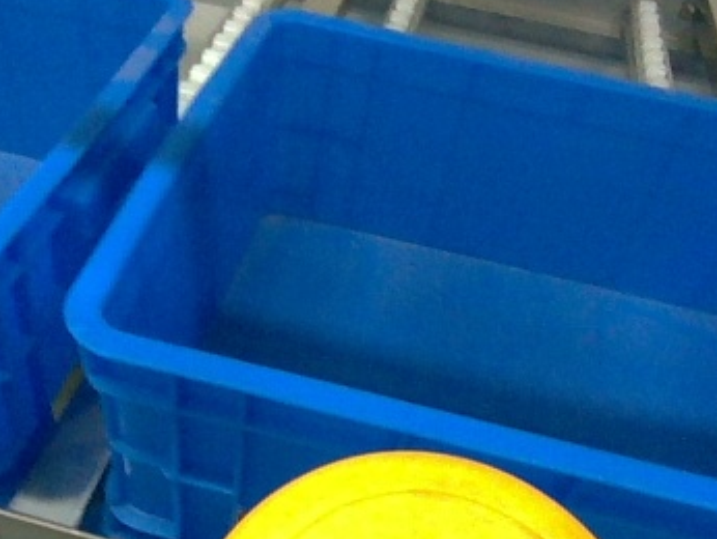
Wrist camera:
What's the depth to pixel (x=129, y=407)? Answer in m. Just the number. 0.334
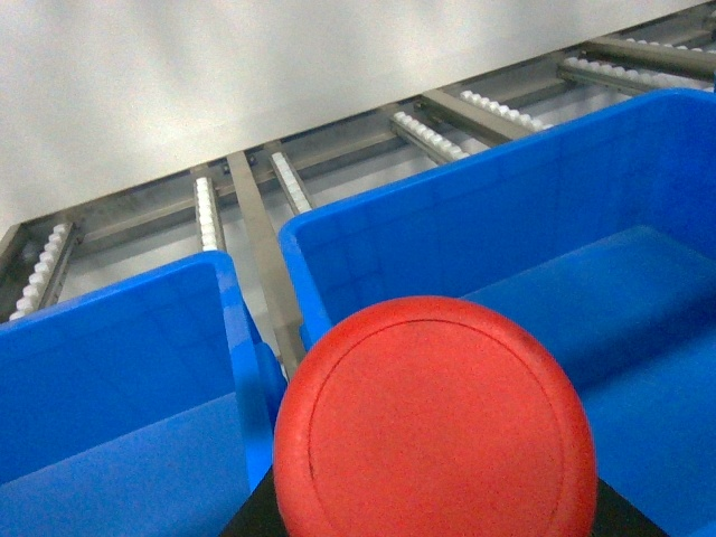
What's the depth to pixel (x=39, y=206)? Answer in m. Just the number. 0.889
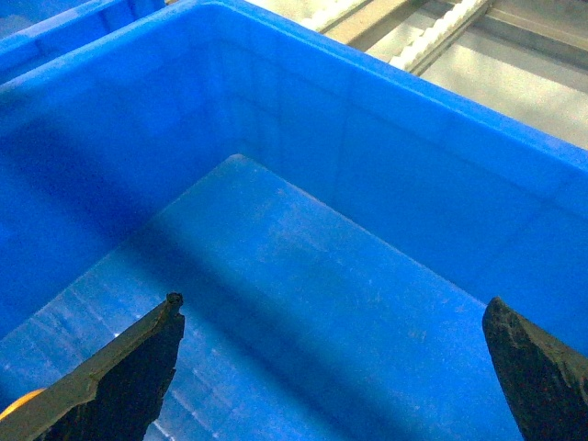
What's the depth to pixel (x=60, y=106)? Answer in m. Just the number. 0.233
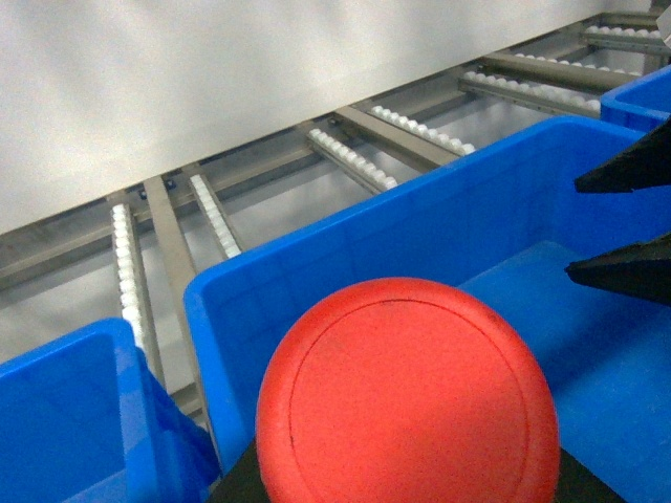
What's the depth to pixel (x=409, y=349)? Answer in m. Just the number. 0.069
